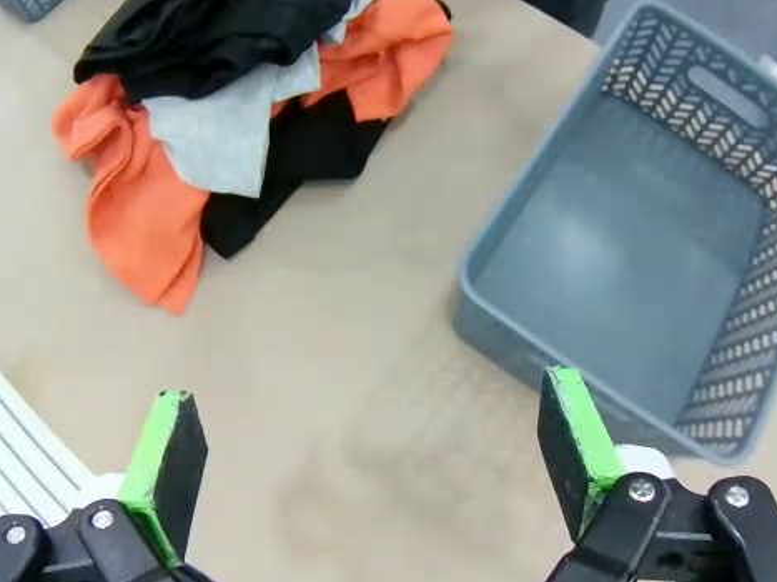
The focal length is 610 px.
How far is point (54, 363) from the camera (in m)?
0.44
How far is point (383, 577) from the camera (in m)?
0.39
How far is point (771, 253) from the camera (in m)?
0.45
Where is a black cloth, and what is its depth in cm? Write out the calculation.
Position in the image: (318, 142)
Endpoints: (228, 256), (350, 105)
Size in the image = √((350 - 228)² + (256 - 105)²) = 194 px
Real size ≈ 15.9 cm
Distance from the camera = focal length × real size / size in the image = 610 × 15.9 / 194 = 50.0 cm
